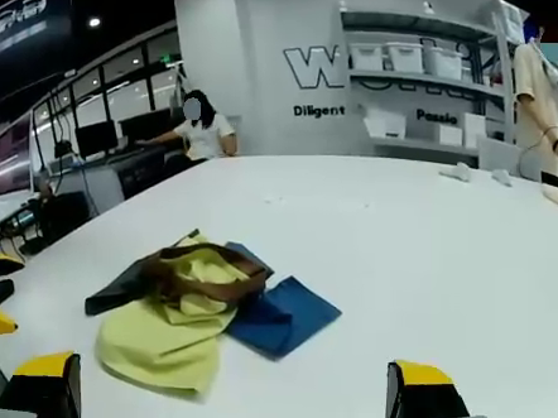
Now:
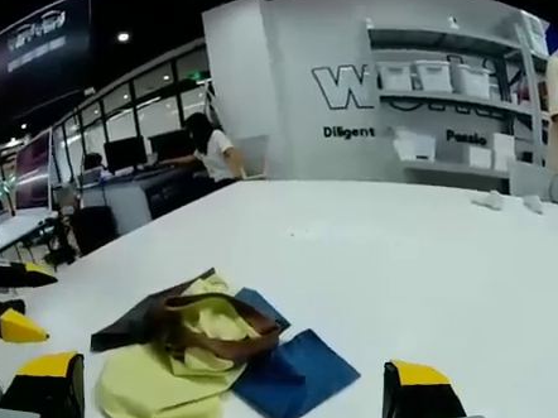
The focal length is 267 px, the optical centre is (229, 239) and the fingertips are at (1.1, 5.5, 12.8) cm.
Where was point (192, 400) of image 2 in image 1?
[190, 343]
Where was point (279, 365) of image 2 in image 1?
[267, 306]
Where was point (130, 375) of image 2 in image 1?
[129, 326]
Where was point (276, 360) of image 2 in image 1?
[264, 303]
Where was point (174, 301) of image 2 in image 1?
[168, 253]
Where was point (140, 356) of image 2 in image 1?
[137, 310]
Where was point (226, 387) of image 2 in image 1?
[221, 329]
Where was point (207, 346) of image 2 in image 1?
[201, 291]
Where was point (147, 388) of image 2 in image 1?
[147, 335]
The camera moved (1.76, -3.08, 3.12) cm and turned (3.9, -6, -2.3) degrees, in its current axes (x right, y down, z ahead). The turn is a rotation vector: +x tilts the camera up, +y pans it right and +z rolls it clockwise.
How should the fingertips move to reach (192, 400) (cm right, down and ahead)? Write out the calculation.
In image 1: (190, 343)
Lens distortion: too large to triangulate
Estimated depth: about 21.9 cm
Right of the camera: about -3.5 cm
Down from the camera: about 15.4 cm
Offset = (right, down, depth) - fingertips = (-3.5, 15.4, 21.9) - (1.1, 5.5, 12.8) = (-4.6, 9.9, 9.1) cm
Between the fingers? no
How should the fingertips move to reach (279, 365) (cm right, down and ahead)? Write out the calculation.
In image 1: (267, 306)
Lens distortion: too large to triangulate
Estimated depth: about 24.4 cm
Right of the camera: about 5.0 cm
Down from the camera: about 12.7 cm
Offset = (right, down, depth) - fingertips = (5.0, 12.7, 24.4) - (1.1, 5.5, 12.8) = (3.9, 7.2, 11.6) cm
Between the fingers? no
